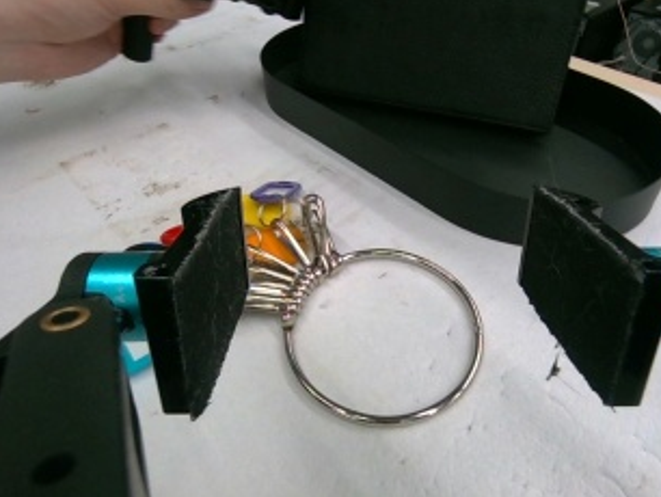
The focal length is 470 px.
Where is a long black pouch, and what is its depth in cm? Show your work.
Location: (456, 52)
Edge pixels: (305, 39), (566, 59)
Size in pixels = sqrt((566 - 305)^2 + (59 - 39)^2) = 262 px
Real size: about 17.8 cm
Depth = focal length * real size / size in pixels = 470 * 17.8 / 262 = 31.9 cm
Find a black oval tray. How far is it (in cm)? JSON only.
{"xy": [558, 158], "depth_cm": 29.1}
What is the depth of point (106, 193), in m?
0.277
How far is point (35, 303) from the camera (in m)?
0.217
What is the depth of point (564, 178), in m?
0.276
